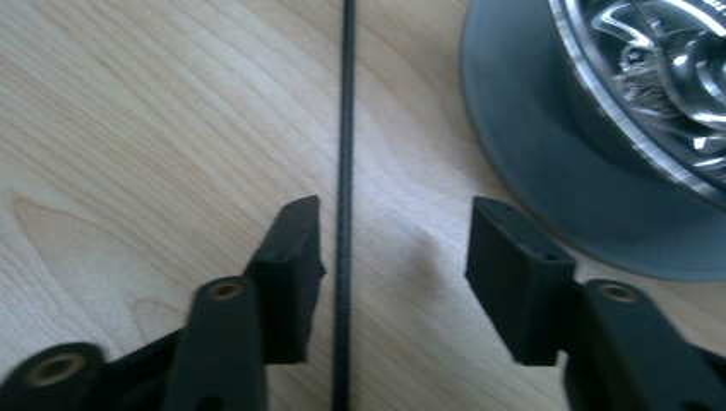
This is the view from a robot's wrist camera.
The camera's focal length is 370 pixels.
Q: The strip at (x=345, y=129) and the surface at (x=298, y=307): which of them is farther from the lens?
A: The strip at (x=345, y=129).
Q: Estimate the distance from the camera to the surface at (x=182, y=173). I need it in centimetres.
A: 13.3 cm.
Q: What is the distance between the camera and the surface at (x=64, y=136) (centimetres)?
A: 13.4 cm.
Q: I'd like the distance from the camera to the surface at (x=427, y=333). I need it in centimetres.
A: 12.5 cm.
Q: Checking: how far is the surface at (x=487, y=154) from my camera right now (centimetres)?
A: 13.8 cm.
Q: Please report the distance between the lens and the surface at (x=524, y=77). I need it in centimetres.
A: 14.3 cm.
